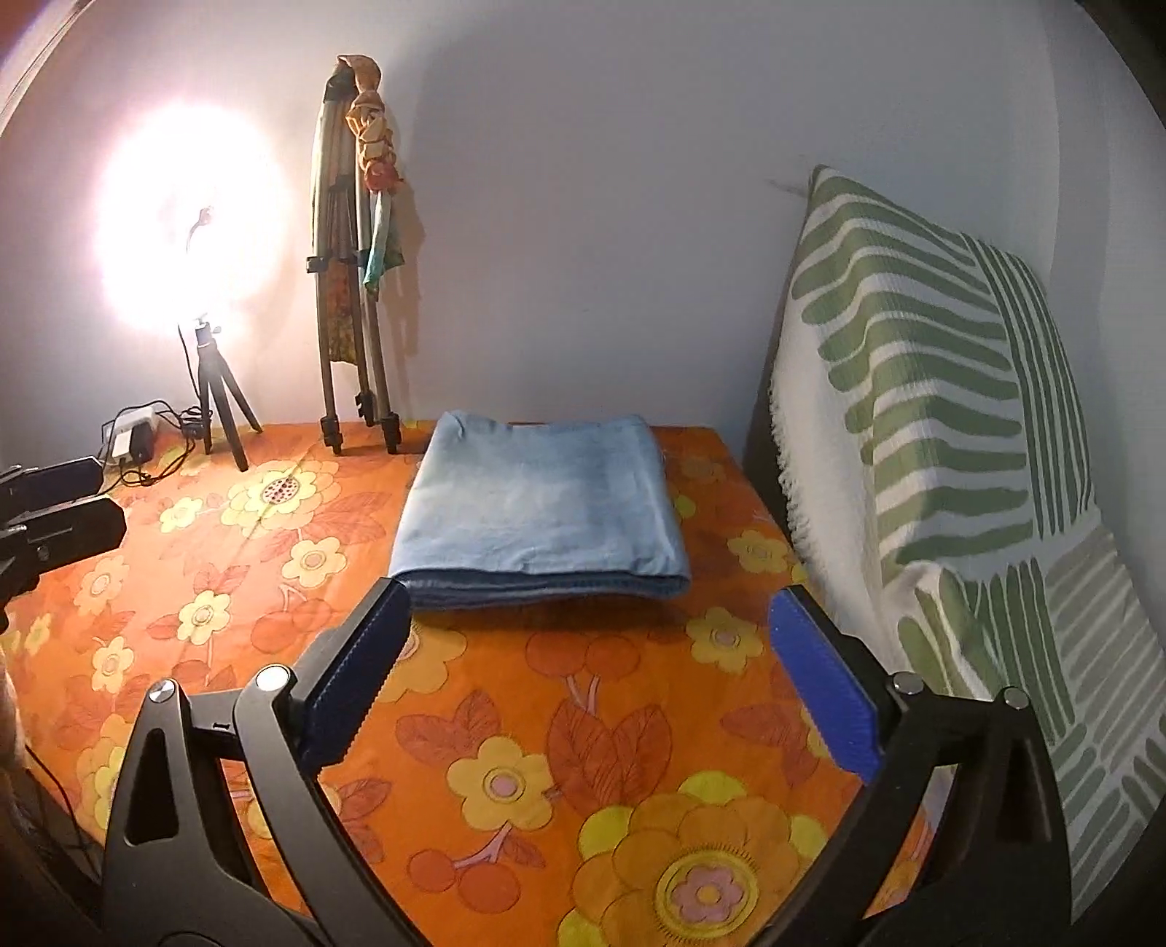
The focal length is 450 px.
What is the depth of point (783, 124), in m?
0.42
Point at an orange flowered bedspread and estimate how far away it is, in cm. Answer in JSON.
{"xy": [604, 772], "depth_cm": 24.5}
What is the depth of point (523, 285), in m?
0.56
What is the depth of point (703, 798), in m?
0.23
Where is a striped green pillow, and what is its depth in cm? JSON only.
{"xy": [932, 379], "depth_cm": 32.9}
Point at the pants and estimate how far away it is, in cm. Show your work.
Pixel: (539, 502)
Edge pixels: (402, 512), (670, 503)
Apparent span = √((670 - 402)² + (512 - 503)²) = 268 px
Physical span ≈ 26.1 cm
Depth = focal length × physical span / apparent span = 450 × 26.1 / 268 = 43.8 cm
